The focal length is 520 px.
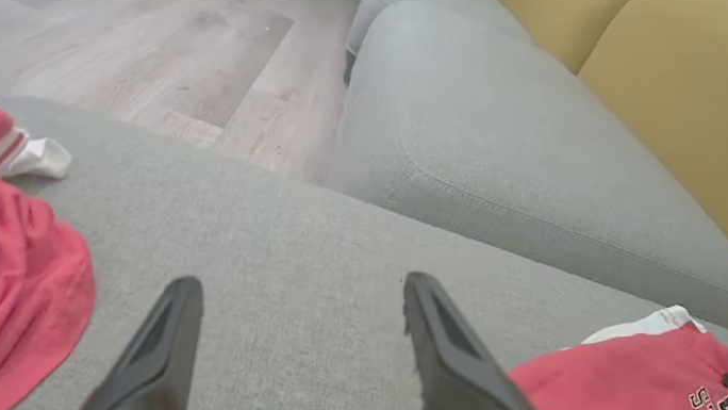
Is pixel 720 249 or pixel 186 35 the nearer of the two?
pixel 720 249

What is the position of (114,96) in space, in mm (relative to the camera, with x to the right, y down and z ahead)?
(-584, -257, 1174)

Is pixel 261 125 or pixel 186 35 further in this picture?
pixel 186 35

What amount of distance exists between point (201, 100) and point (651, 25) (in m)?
1.125

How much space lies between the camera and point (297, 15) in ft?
7.936

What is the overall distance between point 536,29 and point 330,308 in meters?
1.951

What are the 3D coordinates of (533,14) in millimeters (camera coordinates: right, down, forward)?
(632, -716, 2096)

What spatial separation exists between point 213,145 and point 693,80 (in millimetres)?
1011

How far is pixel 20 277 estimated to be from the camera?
197 mm

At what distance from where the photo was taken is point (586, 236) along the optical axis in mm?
656

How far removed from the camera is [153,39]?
154.2 centimetres

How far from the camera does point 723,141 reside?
0.989 metres

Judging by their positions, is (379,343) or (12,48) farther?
(12,48)

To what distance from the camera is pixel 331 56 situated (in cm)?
208.0

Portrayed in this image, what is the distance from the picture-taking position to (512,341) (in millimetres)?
330

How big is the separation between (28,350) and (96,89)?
3.714ft

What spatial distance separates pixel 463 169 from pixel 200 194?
1.258ft

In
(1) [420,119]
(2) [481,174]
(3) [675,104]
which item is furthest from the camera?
(3) [675,104]

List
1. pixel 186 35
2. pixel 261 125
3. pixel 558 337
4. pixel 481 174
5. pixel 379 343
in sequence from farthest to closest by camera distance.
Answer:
pixel 186 35, pixel 261 125, pixel 481 174, pixel 558 337, pixel 379 343

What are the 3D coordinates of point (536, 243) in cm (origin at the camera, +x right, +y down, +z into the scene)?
(20.3, 4.7, 64.4)

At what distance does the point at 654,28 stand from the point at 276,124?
94.9 centimetres

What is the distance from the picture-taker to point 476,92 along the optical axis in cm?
88.1

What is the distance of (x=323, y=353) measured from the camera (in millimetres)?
261
